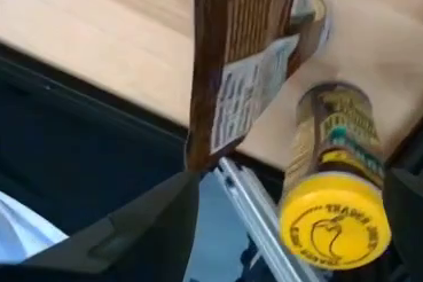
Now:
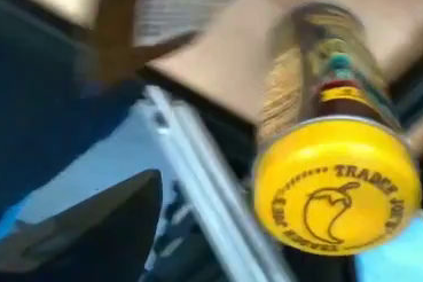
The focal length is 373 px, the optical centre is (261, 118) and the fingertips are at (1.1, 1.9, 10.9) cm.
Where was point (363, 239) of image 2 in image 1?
[355, 256]
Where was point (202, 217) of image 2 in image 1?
[265, 257]
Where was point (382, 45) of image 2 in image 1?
[390, 111]
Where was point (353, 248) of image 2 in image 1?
[349, 263]
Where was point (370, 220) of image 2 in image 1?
[356, 242]
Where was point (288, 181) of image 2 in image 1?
[298, 215]
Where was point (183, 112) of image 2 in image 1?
[245, 176]
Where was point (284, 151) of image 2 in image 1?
[296, 195]
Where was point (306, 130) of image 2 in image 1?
[310, 181]
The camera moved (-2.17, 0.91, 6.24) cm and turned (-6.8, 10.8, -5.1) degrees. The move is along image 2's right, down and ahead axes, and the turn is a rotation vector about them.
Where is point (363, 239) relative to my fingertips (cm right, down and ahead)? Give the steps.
Same point in image 1: (355, 256)
Lens distortion: small
With the camera's turn undone = (355, 256) rotated by (6.8, -10.8, 5.1) degrees = (271, 209)
Disparity in x = 271 - 363 = -92 px
Pixels from centre = 271 - 261 = 10 px
Depth = (focal length * move right - pixels from centre * move ahead) / disparity = (373 * (-2.17) - 10 * 6.24) / (-92) = (-809.41 - 62.4) / (-92) = -871.81 / (-92) = 9.5 cm
Right of the camera = (x - centre x) * depth / focal length = (363 - 261) * 9.5 / 373 = 2.6 cm
Down from the camera = (y - centre y) * depth / focal length = (239 - 118) * 9.5 / 373 = 3.1 cm
Offset = (right, down, depth) - fingertips = (2.6, 3.1, 9.5) - (1.1, 1.9, 10.9) = (1.5, 1.2, -1.4) cm
Between the fingers? yes
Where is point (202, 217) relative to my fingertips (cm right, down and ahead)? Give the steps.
Same point in image 1: (265, 257)
Lens distortion: small
With the camera's turn undone = (265, 257) rotated by (6.8, -10.8, 5.1) degrees = (185, 207)
Disparity in x = 185 - 202 = -17 px
Pixels from centre = 185 - 261 = -76 px
Depth = (focal length * move right - pixels from centre * move ahead) / disparity = (373 * (-2.17) - (-76) * 6.24) / (-17) = (-809.41 - (-474.24)) / (-17) = -335.17 / (-17) = 19.7 cm
Right of the camera = (x - centre x) * depth / focal length = (202 - 261) * 19.7 / 373 = -3.1 cm
Down from the camera = (y - centre y) * depth / focal length = (217 - 118) * 19.7 / 373 = 5.2 cm
Offset = (right, down, depth) - fingertips = (-3.1, 5.2, 19.7) - (1.1, 1.9, 10.9) = (-4.2, 3.3, 8.8) cm
Between the fingers? no
